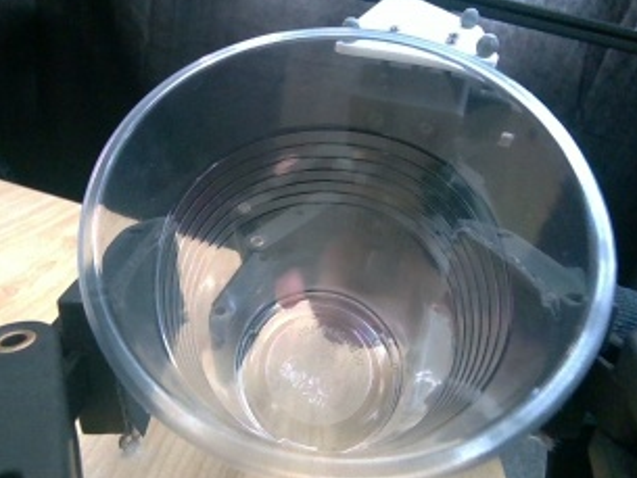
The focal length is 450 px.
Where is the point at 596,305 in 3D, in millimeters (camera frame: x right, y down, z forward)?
(43, 10, 75)

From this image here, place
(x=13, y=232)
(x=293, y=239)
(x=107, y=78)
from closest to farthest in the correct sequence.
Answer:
(x=293, y=239)
(x=13, y=232)
(x=107, y=78)

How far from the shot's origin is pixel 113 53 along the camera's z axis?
4.006ft

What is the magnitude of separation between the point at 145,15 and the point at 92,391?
1.33 meters

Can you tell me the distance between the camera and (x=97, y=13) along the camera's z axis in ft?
3.88

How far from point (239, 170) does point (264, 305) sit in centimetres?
4.8

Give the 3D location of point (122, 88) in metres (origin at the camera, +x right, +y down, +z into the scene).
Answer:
(-0.569, -0.437, 1.257)

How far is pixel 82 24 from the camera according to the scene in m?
1.20

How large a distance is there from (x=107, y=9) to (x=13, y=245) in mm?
1029

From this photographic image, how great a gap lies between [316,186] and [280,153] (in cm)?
1.9

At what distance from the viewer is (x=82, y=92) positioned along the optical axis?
50.50 inches

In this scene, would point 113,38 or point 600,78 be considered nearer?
point 600,78

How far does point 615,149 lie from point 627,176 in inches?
2.92

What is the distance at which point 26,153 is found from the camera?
1.34 metres

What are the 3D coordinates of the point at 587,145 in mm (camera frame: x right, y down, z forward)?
(615, -217, 1106)

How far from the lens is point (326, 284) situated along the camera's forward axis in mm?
163

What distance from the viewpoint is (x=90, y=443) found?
0.26m

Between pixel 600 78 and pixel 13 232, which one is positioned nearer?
pixel 13 232

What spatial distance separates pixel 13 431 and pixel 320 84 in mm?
99

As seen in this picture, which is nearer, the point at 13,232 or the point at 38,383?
the point at 38,383

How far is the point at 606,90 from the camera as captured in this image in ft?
3.47

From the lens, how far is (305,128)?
131mm

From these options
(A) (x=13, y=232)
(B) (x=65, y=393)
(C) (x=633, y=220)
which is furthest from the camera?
(C) (x=633, y=220)
